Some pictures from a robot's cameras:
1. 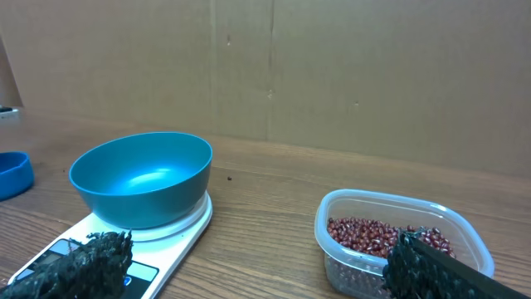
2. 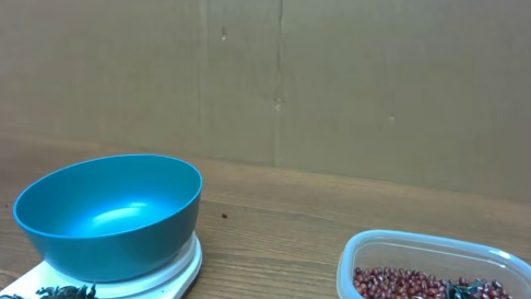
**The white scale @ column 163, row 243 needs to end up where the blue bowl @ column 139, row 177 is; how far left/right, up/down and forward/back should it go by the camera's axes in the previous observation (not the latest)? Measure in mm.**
68 to the left / 68 up / 85 forward

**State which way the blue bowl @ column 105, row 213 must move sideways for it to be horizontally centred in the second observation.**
right

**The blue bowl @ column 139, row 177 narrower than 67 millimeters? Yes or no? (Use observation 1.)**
No.

